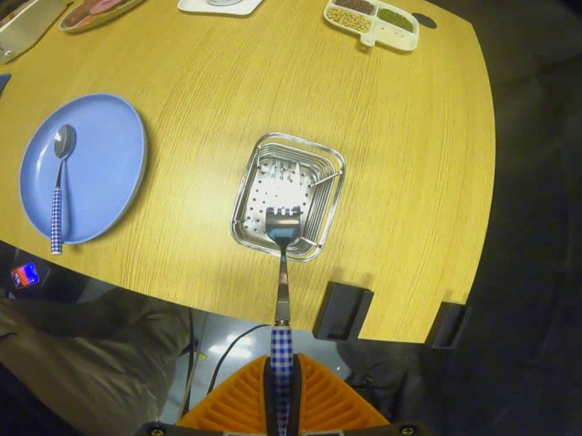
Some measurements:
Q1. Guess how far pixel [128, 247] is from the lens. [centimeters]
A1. I'd estimate 29.6cm.

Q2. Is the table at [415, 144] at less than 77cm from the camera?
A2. yes

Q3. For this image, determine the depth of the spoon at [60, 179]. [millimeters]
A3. Its depth is about 263mm.

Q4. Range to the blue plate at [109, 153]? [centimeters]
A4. The blue plate at [109, 153] sits about 28.8cm away.

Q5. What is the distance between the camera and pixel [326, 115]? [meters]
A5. 0.327m, roughly.

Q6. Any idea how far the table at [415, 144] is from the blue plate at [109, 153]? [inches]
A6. ~15.5in

